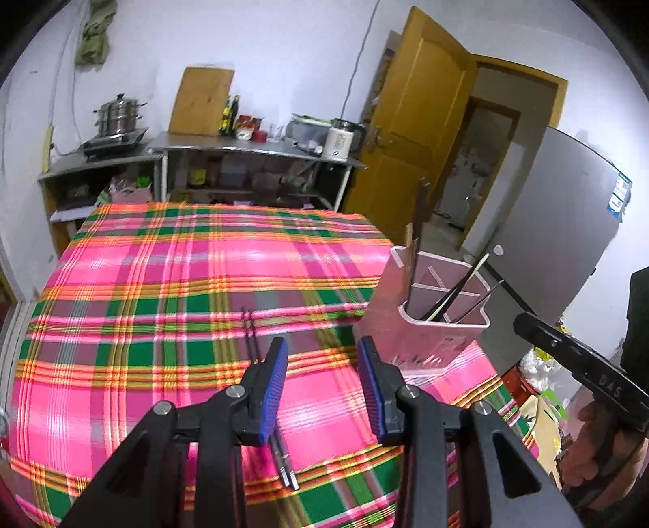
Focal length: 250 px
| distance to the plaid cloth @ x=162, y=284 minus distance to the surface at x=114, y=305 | 0.06 m |
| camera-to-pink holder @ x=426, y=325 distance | 0.24 m |
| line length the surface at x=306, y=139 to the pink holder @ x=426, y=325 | 1.44 m |
